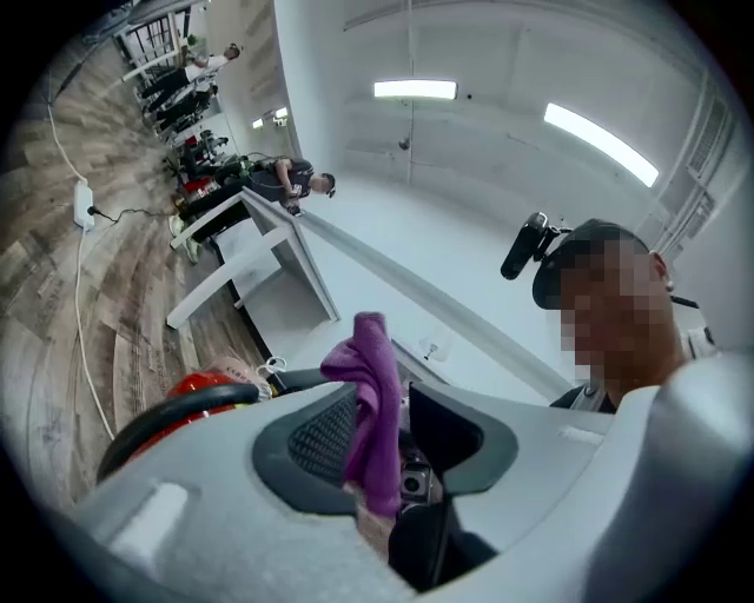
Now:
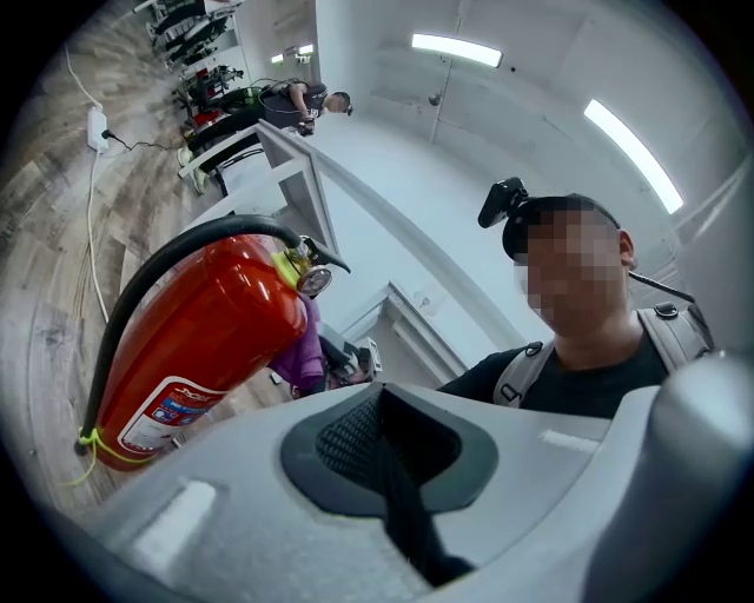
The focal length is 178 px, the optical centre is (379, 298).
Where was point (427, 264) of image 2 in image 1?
[427, 307]
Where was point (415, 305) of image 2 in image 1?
[421, 357]
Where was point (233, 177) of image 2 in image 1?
[228, 242]
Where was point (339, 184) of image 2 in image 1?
[331, 242]
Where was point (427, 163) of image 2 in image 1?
[408, 207]
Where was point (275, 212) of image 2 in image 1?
[270, 275]
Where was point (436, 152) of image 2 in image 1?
[415, 195]
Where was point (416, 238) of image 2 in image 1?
[412, 283]
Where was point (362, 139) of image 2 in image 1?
[345, 194]
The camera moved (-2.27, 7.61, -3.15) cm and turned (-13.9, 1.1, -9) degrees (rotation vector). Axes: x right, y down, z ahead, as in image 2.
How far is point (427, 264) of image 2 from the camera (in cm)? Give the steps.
In image 1: (427, 307)
Lens distortion: small
Corrected for the turn = (427, 307) rotated by (13.9, -1.1, 9) degrees = (425, 271)
Disparity in y = 271 - 264 = 7 px, too small to triangulate
Depth: about 152.5 cm
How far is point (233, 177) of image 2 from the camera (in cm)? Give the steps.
In image 1: (228, 242)
Lens distortion: too large to triangulate
Depth: about 192.7 cm
